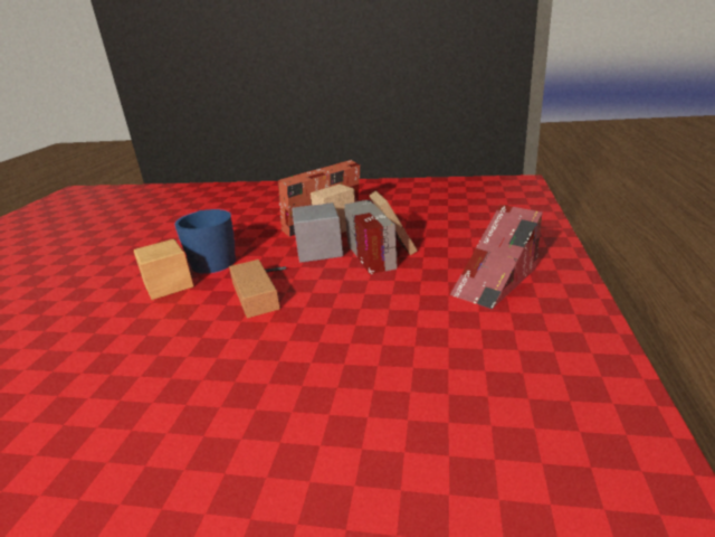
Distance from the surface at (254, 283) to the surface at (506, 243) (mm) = 282
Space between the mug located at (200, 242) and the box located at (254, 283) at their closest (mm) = 43
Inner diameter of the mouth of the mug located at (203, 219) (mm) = 61
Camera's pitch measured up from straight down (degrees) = 62
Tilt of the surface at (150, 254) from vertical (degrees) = 89
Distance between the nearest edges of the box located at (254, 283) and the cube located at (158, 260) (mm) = 49
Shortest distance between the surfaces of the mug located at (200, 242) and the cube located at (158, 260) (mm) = 6
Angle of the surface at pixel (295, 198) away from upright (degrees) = 11
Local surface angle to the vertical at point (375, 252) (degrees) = 0
